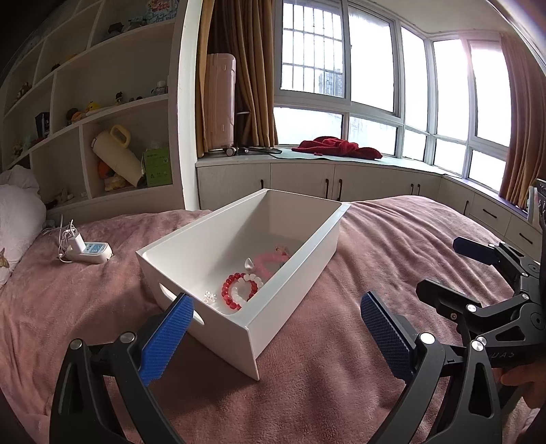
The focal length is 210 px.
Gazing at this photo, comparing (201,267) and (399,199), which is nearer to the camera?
(201,267)

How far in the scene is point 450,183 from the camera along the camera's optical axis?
1169 millimetres

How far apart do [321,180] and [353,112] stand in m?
0.98

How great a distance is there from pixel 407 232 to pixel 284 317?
0.38 metres

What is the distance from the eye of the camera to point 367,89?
144.6cm

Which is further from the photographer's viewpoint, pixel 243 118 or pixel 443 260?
pixel 243 118

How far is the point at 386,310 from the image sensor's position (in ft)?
0.28

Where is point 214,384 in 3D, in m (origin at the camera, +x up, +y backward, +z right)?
(-0.152, -0.169, -0.062)

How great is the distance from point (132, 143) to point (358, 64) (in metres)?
1.91

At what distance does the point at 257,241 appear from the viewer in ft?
1.40

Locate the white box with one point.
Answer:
[290,307]

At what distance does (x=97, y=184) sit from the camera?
21.97 inches

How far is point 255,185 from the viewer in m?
1.01

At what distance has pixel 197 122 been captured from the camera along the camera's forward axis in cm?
87.0

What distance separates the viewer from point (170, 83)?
0.45 m

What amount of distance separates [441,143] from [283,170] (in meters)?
2.09

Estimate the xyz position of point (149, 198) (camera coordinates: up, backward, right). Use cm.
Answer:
(12.2, -59.6, -41.4)
